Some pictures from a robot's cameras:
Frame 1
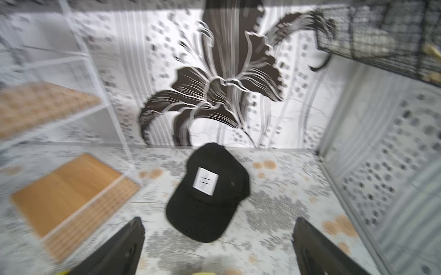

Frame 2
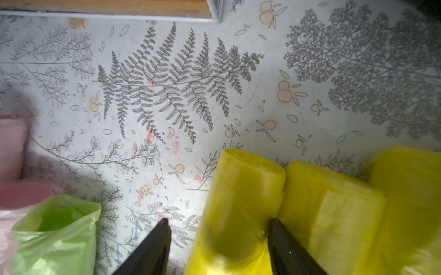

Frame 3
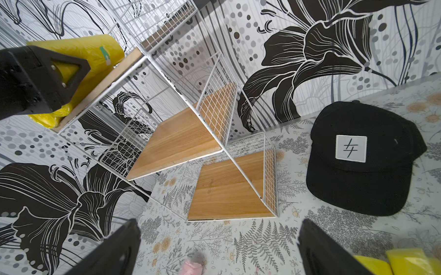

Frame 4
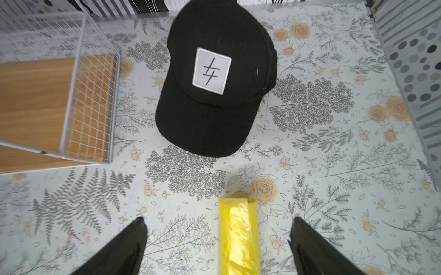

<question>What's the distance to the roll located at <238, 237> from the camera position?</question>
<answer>17.9 cm</answer>
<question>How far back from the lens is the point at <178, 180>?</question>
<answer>24.2 cm</answer>
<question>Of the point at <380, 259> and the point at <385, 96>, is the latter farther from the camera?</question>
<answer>yes</answer>
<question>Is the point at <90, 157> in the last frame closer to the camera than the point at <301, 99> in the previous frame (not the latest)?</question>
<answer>yes</answer>
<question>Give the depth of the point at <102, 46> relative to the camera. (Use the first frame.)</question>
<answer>43.1 cm</answer>
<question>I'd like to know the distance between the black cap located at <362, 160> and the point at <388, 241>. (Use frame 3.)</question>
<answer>12.8 cm</answer>
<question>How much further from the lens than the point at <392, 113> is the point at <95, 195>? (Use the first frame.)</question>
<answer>7.6 cm</answer>
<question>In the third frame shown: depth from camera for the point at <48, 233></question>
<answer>52.0 cm</answer>
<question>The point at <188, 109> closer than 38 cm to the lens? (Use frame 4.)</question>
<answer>yes</answer>
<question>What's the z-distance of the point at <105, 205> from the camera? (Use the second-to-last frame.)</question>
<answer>66.1 cm</answer>
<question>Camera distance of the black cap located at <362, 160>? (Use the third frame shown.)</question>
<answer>32.2 cm</answer>
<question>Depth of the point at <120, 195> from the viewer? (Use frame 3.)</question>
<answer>71.5 cm</answer>
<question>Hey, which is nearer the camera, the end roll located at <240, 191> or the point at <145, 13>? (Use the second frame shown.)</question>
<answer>the end roll located at <240, 191></answer>
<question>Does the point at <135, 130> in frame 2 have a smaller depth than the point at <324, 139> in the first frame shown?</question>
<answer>yes</answer>
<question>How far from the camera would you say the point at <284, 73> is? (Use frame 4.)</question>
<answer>28.5 cm</answer>
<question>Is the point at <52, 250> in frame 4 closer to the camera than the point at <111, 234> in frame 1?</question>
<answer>yes</answer>
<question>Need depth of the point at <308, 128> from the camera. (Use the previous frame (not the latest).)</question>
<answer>49.3 cm</answer>
